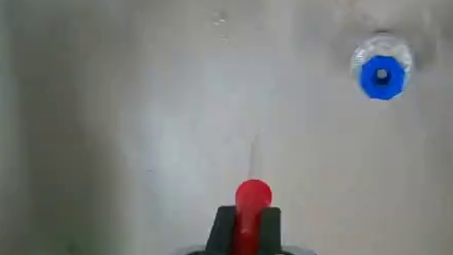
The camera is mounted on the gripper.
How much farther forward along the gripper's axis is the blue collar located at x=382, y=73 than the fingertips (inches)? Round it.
7 in
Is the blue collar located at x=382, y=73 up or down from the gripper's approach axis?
up
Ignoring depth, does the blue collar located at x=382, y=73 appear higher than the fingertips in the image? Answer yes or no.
yes
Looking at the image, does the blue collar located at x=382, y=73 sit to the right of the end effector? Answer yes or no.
yes
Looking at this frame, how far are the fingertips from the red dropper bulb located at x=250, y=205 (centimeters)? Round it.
1 cm
